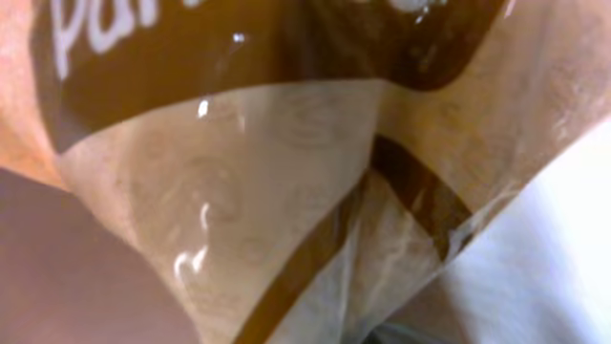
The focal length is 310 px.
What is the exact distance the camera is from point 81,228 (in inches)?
10.86

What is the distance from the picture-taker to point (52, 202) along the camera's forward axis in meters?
0.27

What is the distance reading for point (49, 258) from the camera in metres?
0.26

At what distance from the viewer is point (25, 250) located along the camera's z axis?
0.26m

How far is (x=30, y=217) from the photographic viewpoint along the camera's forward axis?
259mm

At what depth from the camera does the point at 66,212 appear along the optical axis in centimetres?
27.1

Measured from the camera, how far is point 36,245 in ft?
0.85

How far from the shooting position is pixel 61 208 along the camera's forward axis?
0.27 m

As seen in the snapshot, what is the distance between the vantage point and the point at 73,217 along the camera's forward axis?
0.27m
